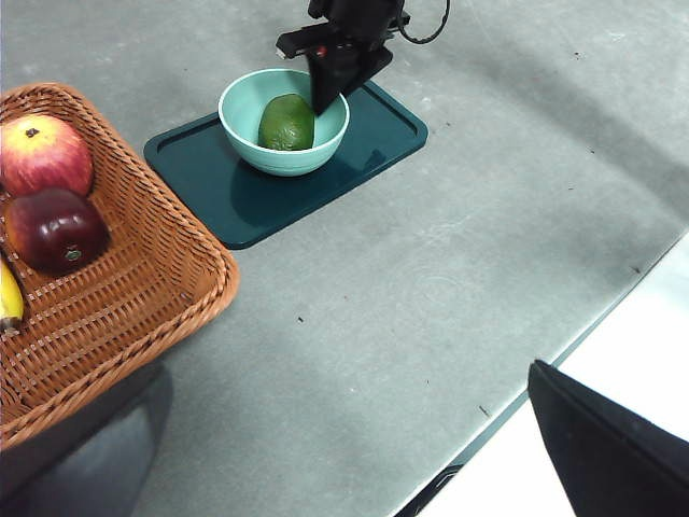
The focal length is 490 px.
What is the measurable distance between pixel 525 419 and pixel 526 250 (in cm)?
16.2

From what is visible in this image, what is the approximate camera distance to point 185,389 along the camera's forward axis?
357mm

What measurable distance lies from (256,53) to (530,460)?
1.725ft

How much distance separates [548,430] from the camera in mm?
110

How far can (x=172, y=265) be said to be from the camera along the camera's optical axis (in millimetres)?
387

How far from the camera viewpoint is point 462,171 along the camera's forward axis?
0.517m

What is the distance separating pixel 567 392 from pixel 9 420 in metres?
0.360

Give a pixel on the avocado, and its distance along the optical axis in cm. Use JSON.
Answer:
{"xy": [287, 122], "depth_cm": 46.1}

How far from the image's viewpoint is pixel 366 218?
1.534 feet

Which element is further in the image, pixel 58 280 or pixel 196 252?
pixel 58 280

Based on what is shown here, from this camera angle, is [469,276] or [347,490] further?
[469,276]

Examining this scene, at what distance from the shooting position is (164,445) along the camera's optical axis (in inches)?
13.12

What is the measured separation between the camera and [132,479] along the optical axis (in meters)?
0.104

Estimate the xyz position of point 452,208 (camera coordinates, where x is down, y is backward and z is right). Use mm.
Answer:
(-50, -485, 99)

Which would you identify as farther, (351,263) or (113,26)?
(113,26)

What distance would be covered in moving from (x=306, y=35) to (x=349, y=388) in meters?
0.300

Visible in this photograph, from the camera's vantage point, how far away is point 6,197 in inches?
16.57

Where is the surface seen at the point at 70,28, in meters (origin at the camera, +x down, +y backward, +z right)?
(-0.277, -0.588, -0.339)
